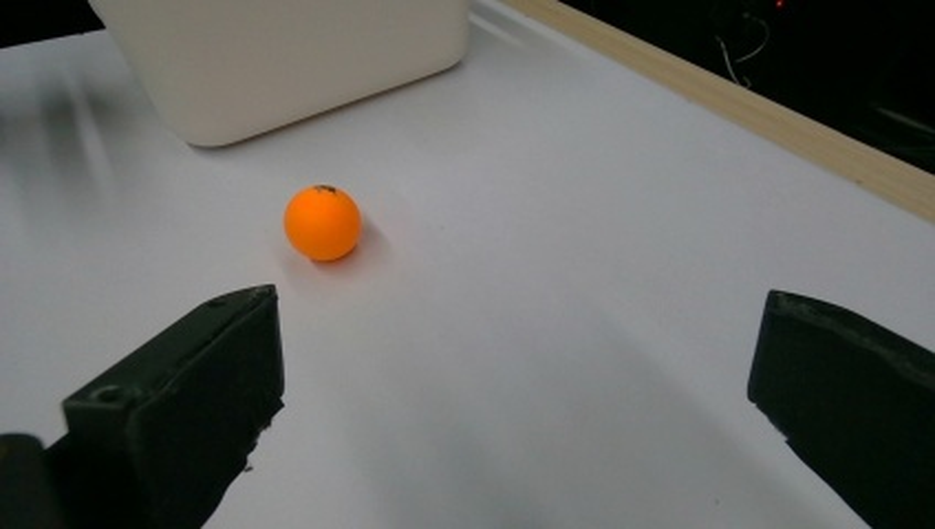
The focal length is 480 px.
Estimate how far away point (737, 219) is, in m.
0.29
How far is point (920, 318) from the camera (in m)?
0.24
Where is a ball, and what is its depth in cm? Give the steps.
Pixel: (325, 223)
Edges: (283, 223), (360, 223)
Size in the image = 360 - 283 = 77 px
True size ≈ 3.9 cm
Distance from the camera = focal length × true size / size in the image = 480 × 3.9 / 77 = 24.3 cm
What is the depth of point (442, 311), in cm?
24.6
